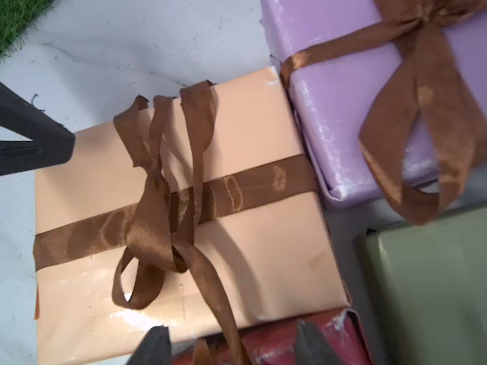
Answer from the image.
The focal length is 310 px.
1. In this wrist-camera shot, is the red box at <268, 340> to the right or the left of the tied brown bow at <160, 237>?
right
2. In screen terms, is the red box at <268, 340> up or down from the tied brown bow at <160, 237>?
down
